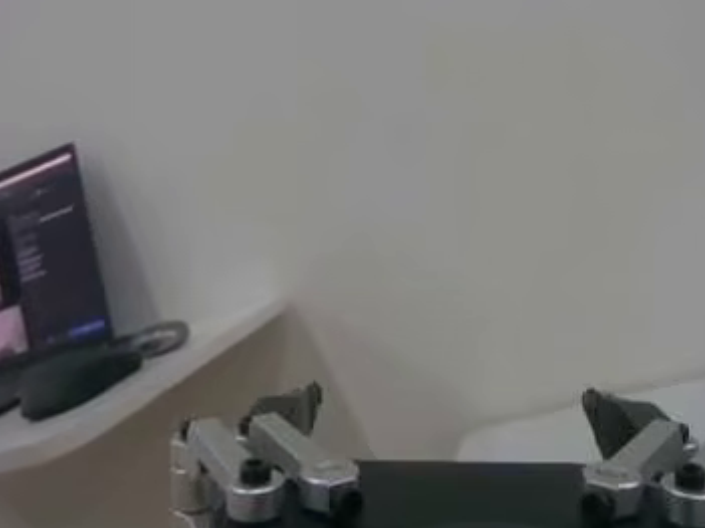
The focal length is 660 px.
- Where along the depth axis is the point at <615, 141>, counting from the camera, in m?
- 0.637 m
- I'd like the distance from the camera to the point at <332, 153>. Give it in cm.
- 75.1 cm
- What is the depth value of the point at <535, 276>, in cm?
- 69.7 cm
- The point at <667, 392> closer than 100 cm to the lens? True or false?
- True
